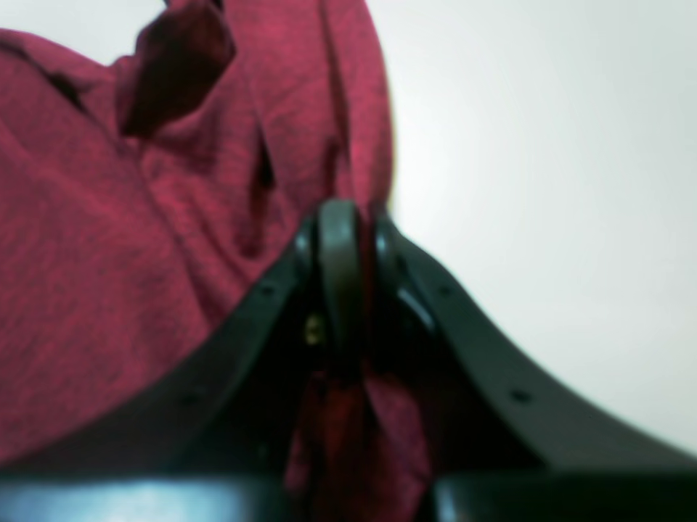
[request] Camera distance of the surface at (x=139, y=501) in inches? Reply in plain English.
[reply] About 1.5 inches from the camera.
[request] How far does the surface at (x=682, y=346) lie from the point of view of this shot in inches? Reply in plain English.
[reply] Roughly 4.0 inches.
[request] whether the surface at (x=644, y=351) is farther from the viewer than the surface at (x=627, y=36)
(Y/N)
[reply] N
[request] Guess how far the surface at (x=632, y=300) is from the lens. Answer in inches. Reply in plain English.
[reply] Estimated at 4.2 inches.
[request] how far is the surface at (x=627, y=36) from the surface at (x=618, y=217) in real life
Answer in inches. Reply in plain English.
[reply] 2.5 inches
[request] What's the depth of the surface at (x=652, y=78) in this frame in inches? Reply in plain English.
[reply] It's 4.7 inches away.
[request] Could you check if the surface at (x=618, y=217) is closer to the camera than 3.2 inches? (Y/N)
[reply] N
